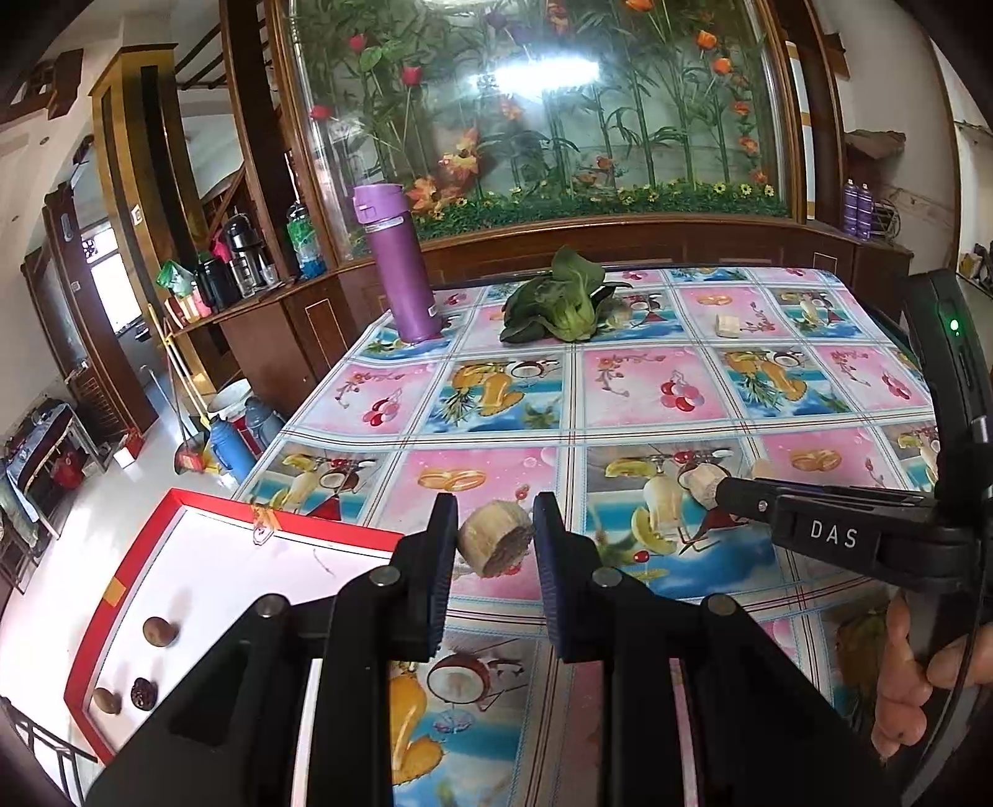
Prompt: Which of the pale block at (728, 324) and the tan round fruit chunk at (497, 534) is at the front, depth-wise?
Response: The tan round fruit chunk, I think.

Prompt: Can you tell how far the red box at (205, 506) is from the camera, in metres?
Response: Maybe 0.262 metres.

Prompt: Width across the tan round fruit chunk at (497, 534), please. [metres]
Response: 0.025 metres, roughly.

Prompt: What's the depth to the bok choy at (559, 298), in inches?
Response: 15.1 inches.

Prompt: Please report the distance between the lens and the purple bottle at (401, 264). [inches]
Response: I'd say 17.8 inches.

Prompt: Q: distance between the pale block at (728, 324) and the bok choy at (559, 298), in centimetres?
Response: 19.7 centimetres or so.

